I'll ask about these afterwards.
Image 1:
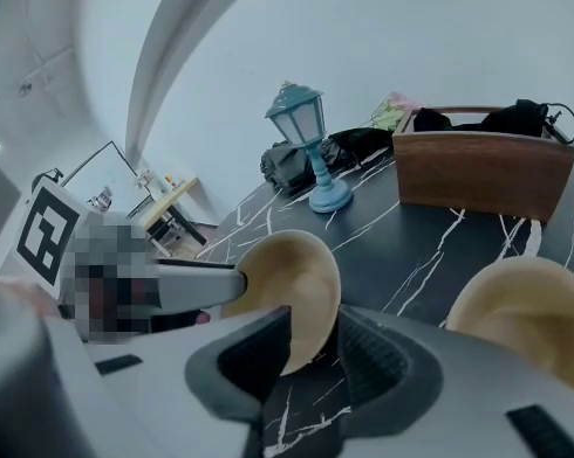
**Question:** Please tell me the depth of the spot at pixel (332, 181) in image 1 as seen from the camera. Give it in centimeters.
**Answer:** 27.6 cm

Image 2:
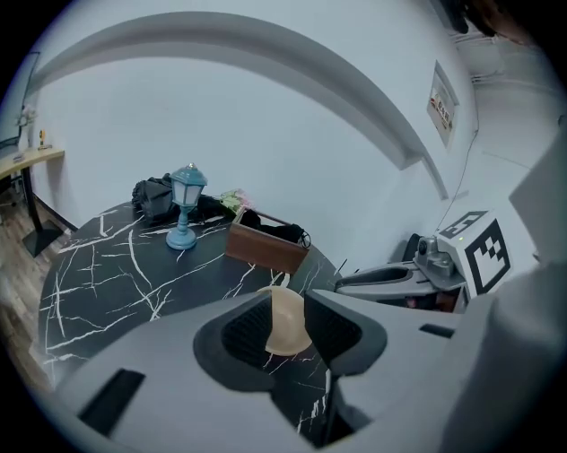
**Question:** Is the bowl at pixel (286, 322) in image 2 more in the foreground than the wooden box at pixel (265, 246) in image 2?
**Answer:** Yes

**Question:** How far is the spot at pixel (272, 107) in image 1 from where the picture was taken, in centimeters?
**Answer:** 19.7 cm

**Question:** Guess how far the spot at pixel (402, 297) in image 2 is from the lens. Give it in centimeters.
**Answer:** 9.5 cm

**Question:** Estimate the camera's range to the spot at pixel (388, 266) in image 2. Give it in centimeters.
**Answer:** 14.9 cm

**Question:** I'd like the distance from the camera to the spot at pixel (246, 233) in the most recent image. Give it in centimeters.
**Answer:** 30.3 cm

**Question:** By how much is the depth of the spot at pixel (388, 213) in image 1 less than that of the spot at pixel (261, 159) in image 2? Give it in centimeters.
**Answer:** 35.6 cm

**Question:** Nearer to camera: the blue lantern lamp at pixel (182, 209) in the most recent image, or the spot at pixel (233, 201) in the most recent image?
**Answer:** The blue lantern lamp at pixel (182, 209) in the most recent image

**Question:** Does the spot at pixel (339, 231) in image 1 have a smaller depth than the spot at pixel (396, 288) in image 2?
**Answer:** No

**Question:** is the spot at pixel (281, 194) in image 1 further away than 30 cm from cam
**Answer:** Yes

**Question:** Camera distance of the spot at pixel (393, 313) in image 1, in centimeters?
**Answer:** 12.9 cm

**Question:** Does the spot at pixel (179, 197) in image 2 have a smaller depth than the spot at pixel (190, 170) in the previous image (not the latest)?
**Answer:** Yes

